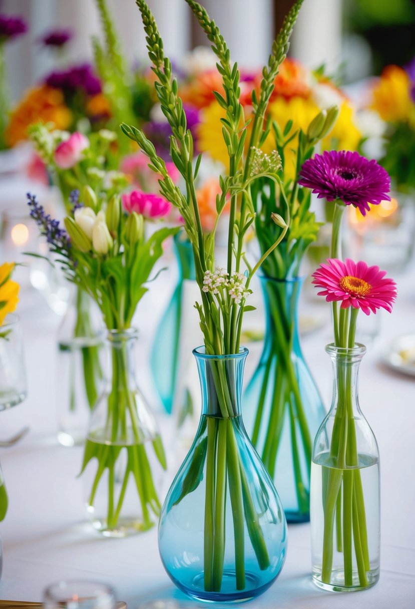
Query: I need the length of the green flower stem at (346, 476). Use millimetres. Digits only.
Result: 227
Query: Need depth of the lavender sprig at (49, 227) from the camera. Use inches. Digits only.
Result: 44.1
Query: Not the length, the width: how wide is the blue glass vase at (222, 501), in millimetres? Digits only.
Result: 92
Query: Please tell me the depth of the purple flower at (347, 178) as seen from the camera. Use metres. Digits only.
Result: 0.925
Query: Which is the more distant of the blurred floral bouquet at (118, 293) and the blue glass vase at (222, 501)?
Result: blurred floral bouquet
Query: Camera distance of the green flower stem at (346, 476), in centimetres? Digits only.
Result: 93.0
